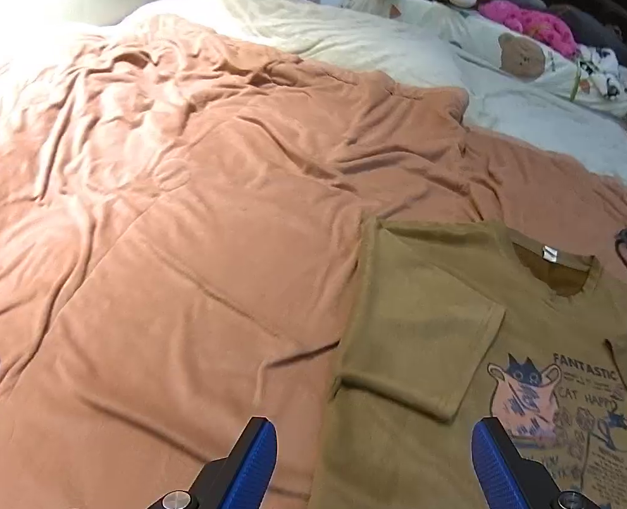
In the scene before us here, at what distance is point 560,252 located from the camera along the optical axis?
47.8 centimetres

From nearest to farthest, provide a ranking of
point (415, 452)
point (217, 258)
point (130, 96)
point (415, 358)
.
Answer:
point (415, 452) → point (415, 358) → point (217, 258) → point (130, 96)

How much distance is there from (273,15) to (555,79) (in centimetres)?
102.4

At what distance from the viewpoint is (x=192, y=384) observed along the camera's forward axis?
29.9 centimetres

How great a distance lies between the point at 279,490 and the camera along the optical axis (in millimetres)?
245

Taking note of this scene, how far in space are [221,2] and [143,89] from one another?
1.466 feet

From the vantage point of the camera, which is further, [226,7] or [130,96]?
[226,7]

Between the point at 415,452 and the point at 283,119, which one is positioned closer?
the point at 415,452

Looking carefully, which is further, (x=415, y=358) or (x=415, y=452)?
(x=415, y=358)

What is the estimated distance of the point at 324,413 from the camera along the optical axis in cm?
29.5

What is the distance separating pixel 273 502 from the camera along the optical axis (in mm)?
237

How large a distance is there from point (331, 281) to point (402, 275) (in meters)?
0.077

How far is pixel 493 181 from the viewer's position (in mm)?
531

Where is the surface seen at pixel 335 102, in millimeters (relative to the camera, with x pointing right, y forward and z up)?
(32, 668, 277)

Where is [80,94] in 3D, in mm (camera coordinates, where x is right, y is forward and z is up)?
(-367, 492, 262)

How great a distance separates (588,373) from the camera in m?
0.350

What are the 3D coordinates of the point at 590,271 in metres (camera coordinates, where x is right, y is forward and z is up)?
(0.398, 0.463, -0.010)

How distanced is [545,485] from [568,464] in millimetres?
305

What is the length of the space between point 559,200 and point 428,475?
536 mm

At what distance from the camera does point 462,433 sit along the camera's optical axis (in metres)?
0.288

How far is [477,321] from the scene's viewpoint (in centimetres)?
37.8

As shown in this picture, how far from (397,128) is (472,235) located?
10.24 inches

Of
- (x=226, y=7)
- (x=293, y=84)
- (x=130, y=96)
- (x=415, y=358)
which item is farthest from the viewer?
(x=226, y=7)
